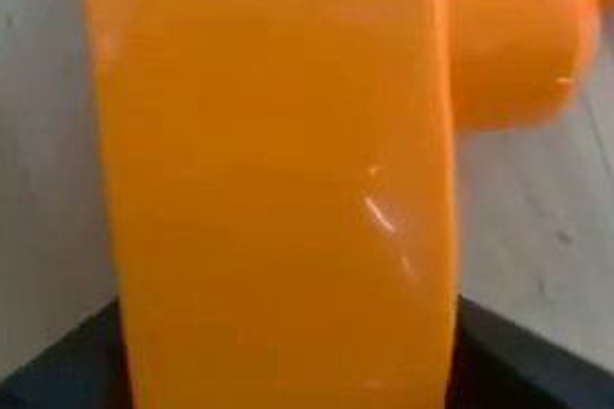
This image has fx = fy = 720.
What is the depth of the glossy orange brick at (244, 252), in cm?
7.8
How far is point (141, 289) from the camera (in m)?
0.08
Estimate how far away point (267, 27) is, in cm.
7.5
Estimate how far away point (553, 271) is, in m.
0.11
